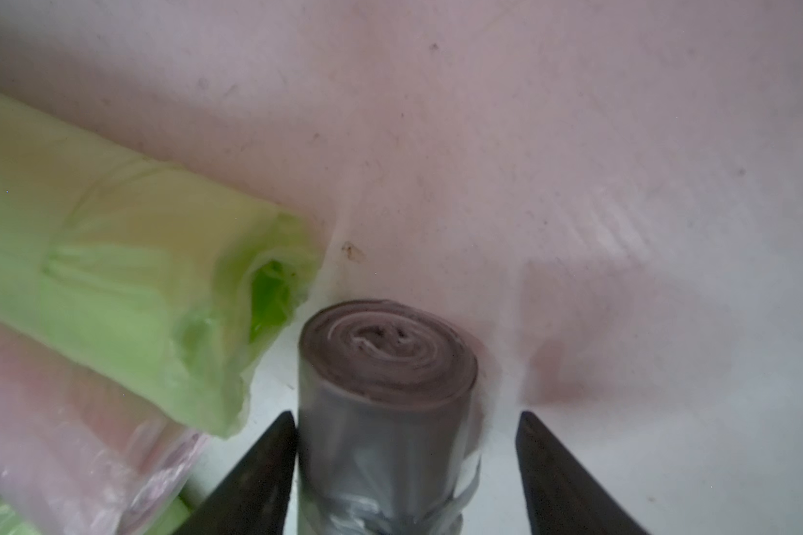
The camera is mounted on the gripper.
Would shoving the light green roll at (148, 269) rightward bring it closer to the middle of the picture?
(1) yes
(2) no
(1)
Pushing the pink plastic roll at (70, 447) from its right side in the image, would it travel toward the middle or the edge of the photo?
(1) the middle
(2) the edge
(2)
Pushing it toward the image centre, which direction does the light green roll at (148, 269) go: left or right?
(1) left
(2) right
(2)
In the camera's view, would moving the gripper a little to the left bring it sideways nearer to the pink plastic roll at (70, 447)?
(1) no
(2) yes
(2)
